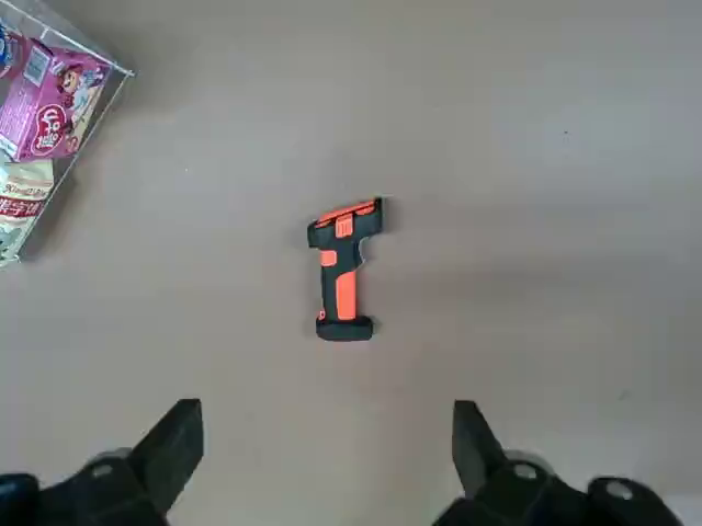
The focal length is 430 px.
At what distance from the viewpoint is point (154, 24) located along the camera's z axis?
54.5 cm

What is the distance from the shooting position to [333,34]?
541mm

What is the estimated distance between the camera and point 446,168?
1.864ft

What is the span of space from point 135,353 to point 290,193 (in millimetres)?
333

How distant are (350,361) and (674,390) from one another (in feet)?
1.562

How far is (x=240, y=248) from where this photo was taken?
596mm

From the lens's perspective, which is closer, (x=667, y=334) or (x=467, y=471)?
(x=467, y=471)

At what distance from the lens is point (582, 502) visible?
0.304ft

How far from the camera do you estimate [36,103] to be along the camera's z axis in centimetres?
47.9

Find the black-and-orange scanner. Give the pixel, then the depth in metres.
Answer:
(346,267), 0.552 metres

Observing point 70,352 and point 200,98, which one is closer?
point 200,98

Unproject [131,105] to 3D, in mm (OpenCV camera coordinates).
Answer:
(-296, -219, 564)

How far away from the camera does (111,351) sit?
62.9cm

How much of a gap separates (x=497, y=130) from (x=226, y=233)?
0.391m

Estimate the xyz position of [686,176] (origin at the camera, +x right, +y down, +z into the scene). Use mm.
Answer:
(444, -123, 562)

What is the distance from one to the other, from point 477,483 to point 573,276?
555 millimetres

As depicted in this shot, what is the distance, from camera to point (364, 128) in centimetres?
56.2
